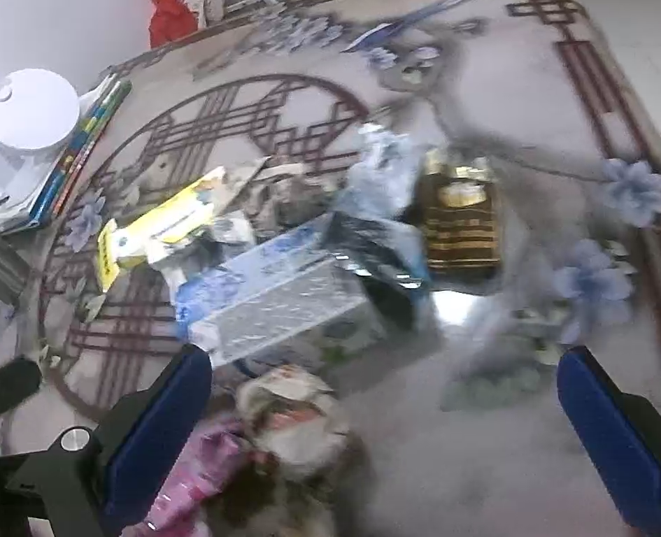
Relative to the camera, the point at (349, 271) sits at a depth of 24.2 cm.
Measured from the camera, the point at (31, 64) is 62.4 cm away.
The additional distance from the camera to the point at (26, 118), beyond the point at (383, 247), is 24.7 cm.
